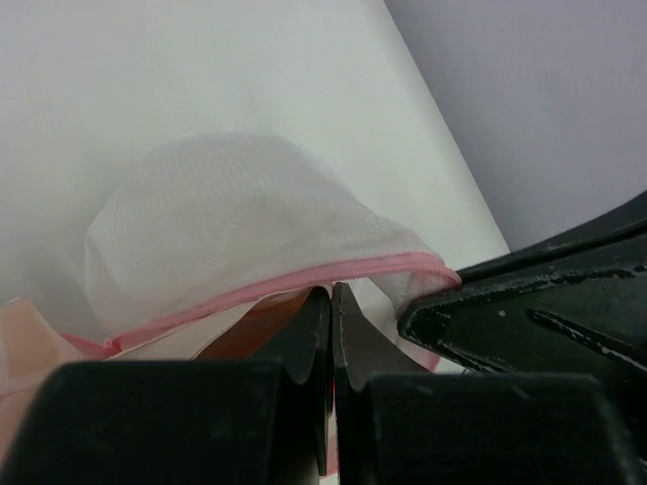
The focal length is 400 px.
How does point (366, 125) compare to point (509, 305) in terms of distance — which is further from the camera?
point (366, 125)

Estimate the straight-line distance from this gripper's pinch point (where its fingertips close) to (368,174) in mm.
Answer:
290

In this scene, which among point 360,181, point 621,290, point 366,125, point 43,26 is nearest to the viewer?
point 621,290

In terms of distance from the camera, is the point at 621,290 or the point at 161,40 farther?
the point at 161,40

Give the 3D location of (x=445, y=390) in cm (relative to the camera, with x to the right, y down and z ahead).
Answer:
(1.0, 1.2, 3.3)

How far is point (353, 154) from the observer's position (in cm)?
41.4

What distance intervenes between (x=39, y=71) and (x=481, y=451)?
310 mm

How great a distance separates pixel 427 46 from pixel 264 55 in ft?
1.028

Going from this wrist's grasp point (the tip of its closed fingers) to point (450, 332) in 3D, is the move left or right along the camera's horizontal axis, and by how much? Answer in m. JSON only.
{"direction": "right", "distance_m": 0.036}

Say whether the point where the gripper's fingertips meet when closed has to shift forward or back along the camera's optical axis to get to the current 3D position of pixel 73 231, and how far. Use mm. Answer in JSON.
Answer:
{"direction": "forward", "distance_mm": 80}

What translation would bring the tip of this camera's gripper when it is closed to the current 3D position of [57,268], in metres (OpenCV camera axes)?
(-0.153, -0.005, 0.070)

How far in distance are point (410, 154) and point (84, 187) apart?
360mm

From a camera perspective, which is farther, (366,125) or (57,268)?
(366,125)

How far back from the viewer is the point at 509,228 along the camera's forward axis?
61.7cm

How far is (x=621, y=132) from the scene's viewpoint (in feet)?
1.588

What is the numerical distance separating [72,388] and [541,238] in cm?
66.1

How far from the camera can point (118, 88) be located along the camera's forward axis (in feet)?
0.890

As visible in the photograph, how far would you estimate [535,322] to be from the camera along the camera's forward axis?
111mm

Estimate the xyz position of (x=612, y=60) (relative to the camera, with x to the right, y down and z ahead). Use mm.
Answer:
(335, -217, 462)

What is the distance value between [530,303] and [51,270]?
0.237 m

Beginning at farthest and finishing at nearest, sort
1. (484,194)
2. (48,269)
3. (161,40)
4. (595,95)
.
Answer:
(484,194) > (595,95) > (161,40) > (48,269)

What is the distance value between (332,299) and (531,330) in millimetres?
59

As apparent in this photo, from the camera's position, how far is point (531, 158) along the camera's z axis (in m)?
0.558

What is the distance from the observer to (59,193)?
23.0 centimetres

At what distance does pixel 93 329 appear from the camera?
0.222m

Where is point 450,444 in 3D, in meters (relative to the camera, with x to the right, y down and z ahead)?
(0.009, 0.015, 0.030)

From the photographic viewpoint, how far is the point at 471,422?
31mm
